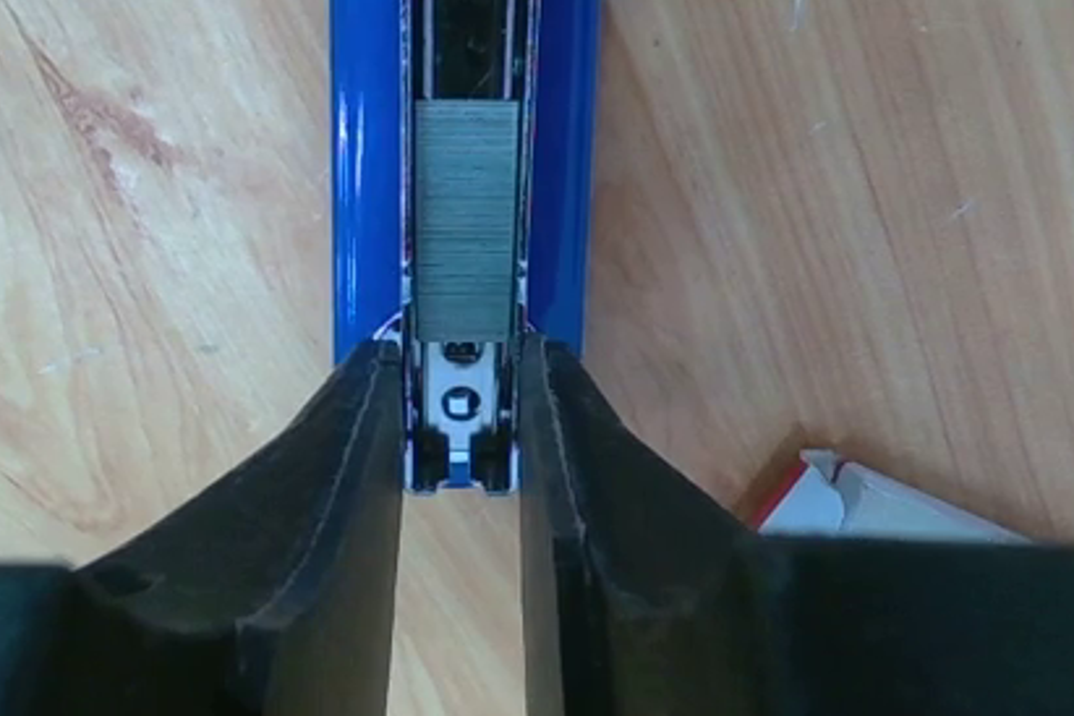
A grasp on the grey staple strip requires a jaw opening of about 1.1 cm.
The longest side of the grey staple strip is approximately 2.9 cm.
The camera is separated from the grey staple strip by 12.8 cm.
